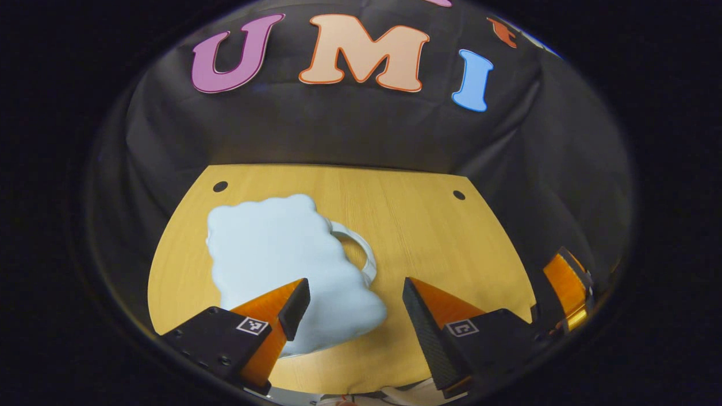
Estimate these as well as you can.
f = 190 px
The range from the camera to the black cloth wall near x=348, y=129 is 19.2in.
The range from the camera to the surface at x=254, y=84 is 12.6in.
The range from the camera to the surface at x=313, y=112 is 16.8in.
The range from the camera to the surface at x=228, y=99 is 12.9in.
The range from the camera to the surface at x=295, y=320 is 3.9in.
